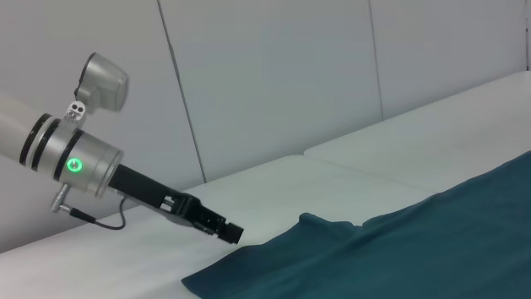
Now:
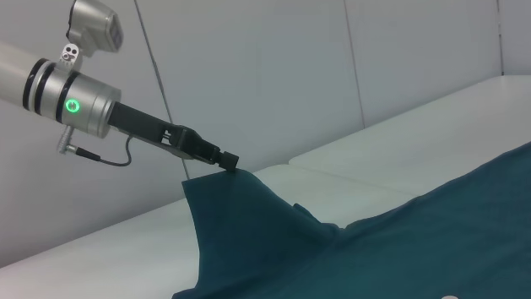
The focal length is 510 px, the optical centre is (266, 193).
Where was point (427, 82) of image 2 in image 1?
[449, 75]
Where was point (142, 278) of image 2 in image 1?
[151, 266]
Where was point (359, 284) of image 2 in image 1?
[373, 283]
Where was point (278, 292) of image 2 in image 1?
[289, 288]
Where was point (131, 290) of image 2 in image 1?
[140, 279]
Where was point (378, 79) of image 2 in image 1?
[399, 71]
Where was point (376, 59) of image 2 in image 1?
[397, 50]
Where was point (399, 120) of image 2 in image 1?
[419, 113]
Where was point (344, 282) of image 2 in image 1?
[357, 280]
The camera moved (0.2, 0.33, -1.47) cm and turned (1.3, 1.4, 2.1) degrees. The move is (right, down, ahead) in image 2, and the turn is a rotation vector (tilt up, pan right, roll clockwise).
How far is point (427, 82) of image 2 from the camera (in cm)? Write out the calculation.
Same point in image 1: (449, 75)
Lens distortion: small
Corrected for the turn = (449, 75) rotated by (-1.3, -1.4, -2.1) degrees = (430, 82)
Disparity in x = 430 - 427 = 3 px, too small to triangulate
Depth by eye ≈ 110.8 cm
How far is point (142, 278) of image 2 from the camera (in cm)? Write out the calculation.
Same point in image 1: (151, 266)
Lens distortion: small
Corrected for the turn = (151, 266) rotated by (-1.3, -1.4, -2.1) degrees = (140, 283)
Disparity in y = 283 - 278 = 5 px, too small to triangulate
Depth by eye ≈ 61.8 cm
